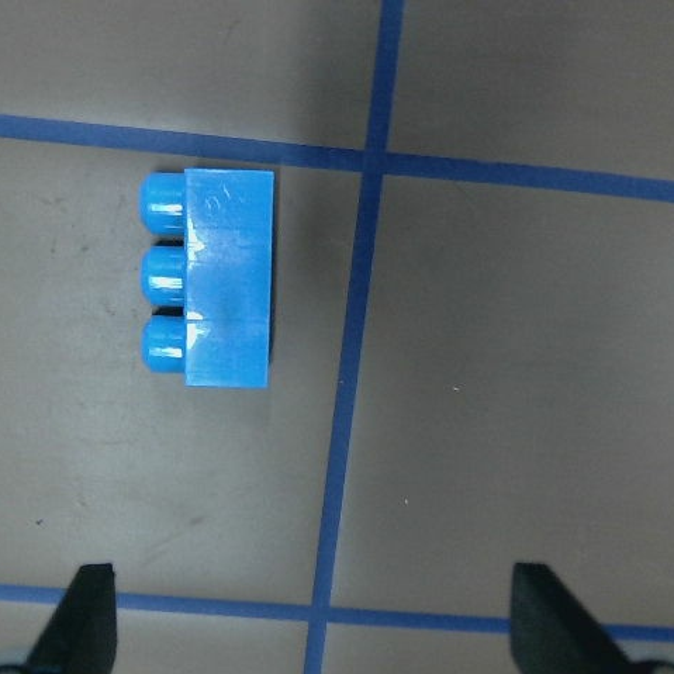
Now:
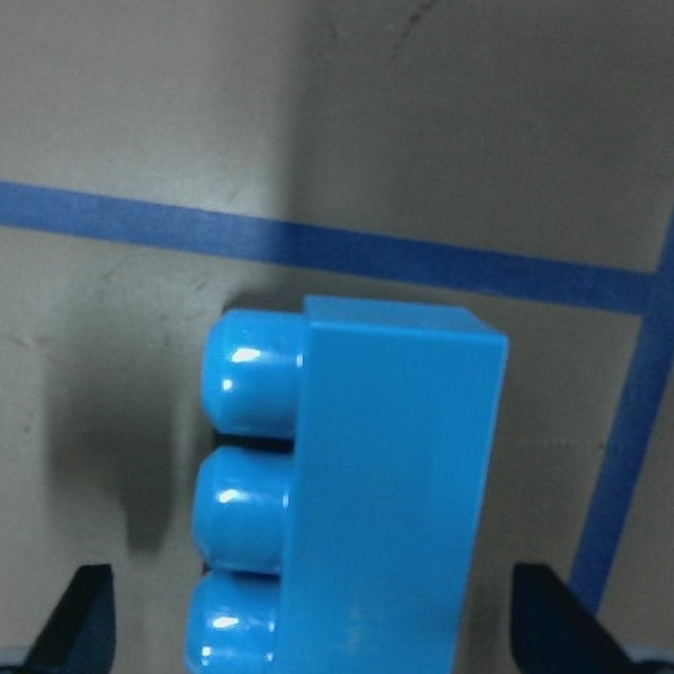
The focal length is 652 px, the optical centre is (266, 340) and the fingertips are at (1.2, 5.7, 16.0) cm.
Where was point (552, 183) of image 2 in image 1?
[307, 105]
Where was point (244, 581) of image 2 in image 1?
[166, 314]
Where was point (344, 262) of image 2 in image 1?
[210, 152]
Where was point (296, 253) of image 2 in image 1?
[185, 148]
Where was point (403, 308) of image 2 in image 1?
[237, 171]
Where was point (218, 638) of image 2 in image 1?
[155, 344]
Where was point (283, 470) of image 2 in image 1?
[181, 252]
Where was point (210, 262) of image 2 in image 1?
[141, 154]
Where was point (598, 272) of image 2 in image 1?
[336, 150]
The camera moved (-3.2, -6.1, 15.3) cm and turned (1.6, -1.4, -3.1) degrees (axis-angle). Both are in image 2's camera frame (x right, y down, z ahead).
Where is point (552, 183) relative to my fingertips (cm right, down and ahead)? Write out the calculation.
Match in image 1: (307, 105)
Lens distortion: small
With the camera's turn undone = (307, 105) rotated by (-1.6, 1.4, 3.1) degrees = (335, 128)
Shift in x = 335 - 552 = -217 px
Pixels from centre = 335 - 266 = 69 px
Depth = (focal length * move right - pixels from centre * move ahead) / shift = (652 * (-3.2) - 69 * 15.3) / (-217) = (-2086.4 - 1055.7) / (-217) = -3142.1 / (-217) = 14.5 cm
Right of the camera = (x - centre x) * depth / focal length = (552 - 266) * 14.5 / 652 = 6.4 cm
Down from the camera = (y - centre y) * depth / focal length = (183 - 340) * 14.5 / 652 = -3.5 cm
Offset = (right, down, depth) - fingertips = (6.4, -3.5, 14.5) - (1.2, 5.7, 16.0) = (5.2, -9.2, -1.5) cm
Would closing now pinch that exact spot? no
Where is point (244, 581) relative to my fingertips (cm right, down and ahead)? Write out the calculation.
Match in image 1: (166, 314)
Lens distortion: small
With the camera's turn undone = (166, 314) rotated by (-1.6, 1.4, 3.1) degrees = (183, 327)
Shift in y = 327 - 581 = -254 px
Pixels from centre = 327 - 340 = -13 px
Depth = (focal length * move down - pixels from centre * move ahead) / shift = (652 * (-6.1) - (-13) * 15.3) / (-254) = (-3977.2 - (-198.9)) / (-254) = -3778.3 / (-254) = 14.9 cm
Right of the camera = (x - centre x) * depth / focal length = (244 - 266) * 14.9 / 652 = -0.5 cm
Down from the camera = (y - centre y) * depth / focal length = (581 - 340) * 14.9 / 652 = 5.5 cm
Offset = (right, down, depth) - fingertips = (-0.5, 5.5, 14.9) - (1.2, 5.7, 16.0) = (-1.7, -0.2, -1.1) cm
Would closing now pinch that exact spot? yes
